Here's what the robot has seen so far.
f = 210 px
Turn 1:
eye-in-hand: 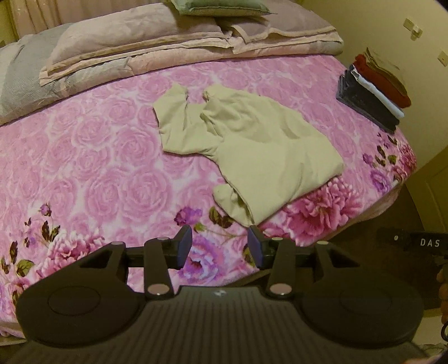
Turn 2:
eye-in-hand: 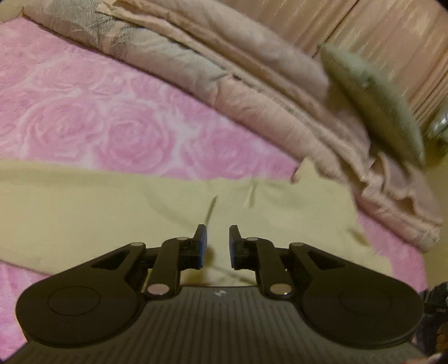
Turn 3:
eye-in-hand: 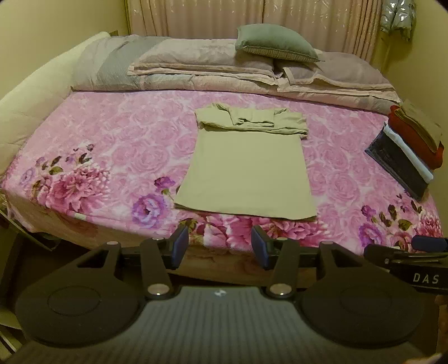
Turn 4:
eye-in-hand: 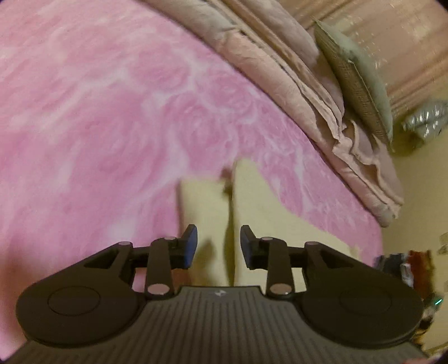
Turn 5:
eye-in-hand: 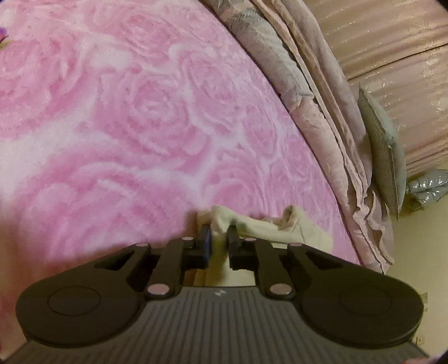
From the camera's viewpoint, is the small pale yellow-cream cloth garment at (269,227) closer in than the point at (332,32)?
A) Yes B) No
A
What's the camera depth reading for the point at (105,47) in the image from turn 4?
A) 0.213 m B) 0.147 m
A
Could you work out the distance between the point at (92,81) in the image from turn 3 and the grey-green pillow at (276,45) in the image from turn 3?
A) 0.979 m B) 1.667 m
A
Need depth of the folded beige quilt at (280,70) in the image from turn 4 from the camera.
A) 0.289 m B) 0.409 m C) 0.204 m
B
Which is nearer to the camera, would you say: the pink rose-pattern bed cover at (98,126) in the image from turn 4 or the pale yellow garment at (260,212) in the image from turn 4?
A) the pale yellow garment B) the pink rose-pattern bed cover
B
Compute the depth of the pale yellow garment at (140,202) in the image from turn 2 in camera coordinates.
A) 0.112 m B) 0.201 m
B
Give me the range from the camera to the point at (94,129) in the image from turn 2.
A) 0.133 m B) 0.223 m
B
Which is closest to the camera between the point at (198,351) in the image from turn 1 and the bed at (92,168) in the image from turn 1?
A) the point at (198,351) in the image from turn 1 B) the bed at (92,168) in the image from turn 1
A
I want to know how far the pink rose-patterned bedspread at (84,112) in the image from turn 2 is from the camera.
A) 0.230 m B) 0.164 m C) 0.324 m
A
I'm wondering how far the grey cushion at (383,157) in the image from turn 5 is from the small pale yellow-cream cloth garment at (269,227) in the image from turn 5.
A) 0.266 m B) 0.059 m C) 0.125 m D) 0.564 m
D
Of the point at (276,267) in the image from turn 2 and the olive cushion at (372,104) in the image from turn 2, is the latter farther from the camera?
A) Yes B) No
A
